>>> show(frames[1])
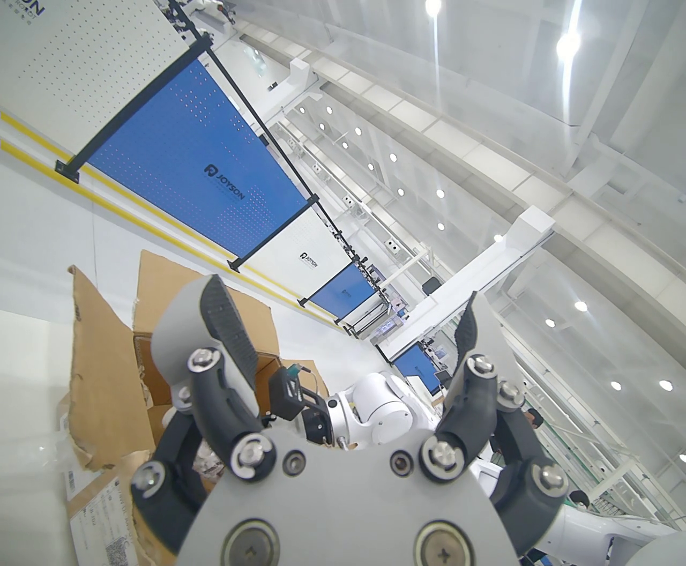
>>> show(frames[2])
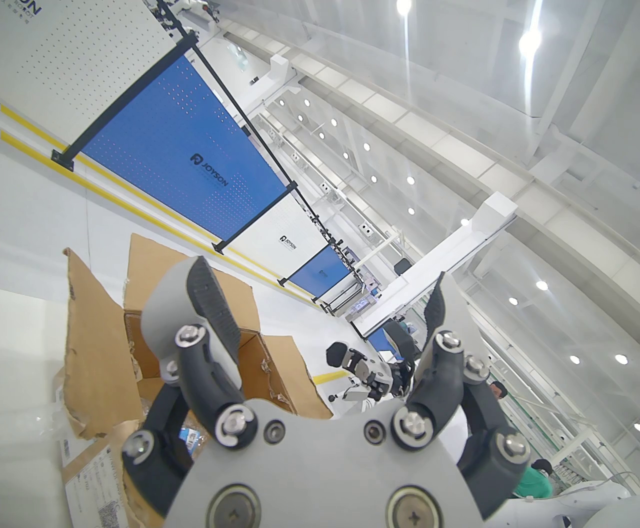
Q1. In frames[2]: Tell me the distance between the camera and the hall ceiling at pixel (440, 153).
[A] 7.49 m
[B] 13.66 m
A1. [A] 7.49 m

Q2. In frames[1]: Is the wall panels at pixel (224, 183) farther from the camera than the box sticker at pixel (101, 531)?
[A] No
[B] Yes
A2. [B] Yes

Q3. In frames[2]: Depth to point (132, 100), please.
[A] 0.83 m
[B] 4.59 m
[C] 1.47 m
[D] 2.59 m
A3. [C] 1.47 m

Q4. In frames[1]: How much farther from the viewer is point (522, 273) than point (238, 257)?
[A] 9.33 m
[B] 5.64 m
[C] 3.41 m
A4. [B] 5.64 m

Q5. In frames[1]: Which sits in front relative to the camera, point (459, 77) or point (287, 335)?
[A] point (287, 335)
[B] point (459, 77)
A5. [A] point (287, 335)

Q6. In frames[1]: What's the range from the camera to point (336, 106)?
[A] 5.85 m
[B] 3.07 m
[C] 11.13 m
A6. [C] 11.13 m

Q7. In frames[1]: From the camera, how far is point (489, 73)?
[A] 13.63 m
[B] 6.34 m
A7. [B] 6.34 m

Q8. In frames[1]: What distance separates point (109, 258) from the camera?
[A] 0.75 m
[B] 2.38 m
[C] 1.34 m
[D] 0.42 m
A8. [C] 1.34 m

